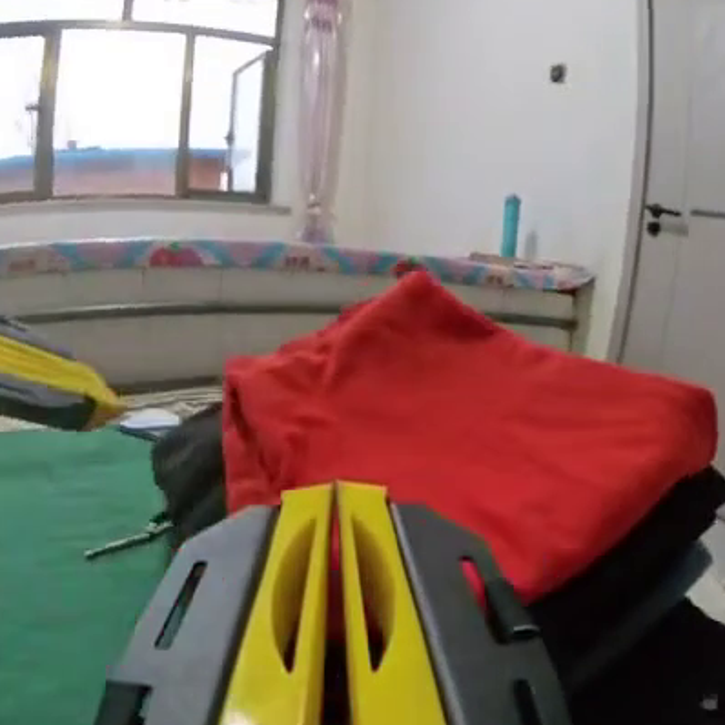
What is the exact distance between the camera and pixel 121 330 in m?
1.521

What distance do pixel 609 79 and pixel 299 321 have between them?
6.108 feet

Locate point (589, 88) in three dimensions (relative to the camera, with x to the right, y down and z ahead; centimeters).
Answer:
(106.7, -137.4, 224.1)

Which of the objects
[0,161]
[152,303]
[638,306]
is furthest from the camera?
[0,161]

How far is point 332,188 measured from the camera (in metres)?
3.645

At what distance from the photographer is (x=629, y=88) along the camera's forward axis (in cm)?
205.6

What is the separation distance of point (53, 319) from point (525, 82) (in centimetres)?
251.1

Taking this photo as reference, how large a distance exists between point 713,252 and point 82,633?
7.535 feet

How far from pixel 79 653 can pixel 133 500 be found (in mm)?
309

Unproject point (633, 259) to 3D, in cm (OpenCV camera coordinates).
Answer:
(117.5, -50.3, 211.6)

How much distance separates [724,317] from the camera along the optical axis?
177.9 cm

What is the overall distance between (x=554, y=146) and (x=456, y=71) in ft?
3.023

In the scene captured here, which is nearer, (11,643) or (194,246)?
(11,643)

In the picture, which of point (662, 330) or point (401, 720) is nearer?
point (401, 720)

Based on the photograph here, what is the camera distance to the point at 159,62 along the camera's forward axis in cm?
329.1

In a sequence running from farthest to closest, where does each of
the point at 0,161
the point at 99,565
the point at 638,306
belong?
the point at 0,161
the point at 638,306
the point at 99,565

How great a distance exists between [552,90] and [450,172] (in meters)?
0.809

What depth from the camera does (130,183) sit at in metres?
3.429

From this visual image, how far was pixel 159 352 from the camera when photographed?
159.3 cm

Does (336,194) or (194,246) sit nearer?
(194,246)

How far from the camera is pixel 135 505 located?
63.7 centimetres

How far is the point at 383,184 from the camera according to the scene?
3.587m

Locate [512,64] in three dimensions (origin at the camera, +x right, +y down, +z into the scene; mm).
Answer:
(806, -1671, 2600)
